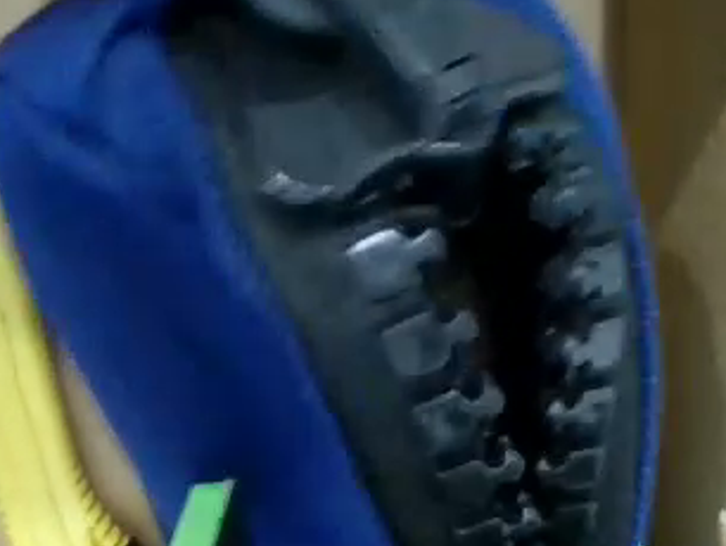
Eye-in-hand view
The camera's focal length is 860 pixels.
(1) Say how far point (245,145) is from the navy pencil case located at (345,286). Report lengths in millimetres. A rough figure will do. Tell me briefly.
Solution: Best guess: 17 mm.
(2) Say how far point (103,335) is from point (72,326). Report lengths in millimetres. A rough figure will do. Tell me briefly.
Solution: Best guess: 7 mm.
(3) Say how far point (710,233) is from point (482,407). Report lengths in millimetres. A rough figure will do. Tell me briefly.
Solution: Best guess: 94 mm.
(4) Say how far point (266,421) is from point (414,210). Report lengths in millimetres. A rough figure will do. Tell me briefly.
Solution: Best guess: 48 mm.
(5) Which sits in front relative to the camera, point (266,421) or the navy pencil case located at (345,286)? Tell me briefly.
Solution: the navy pencil case located at (345,286)
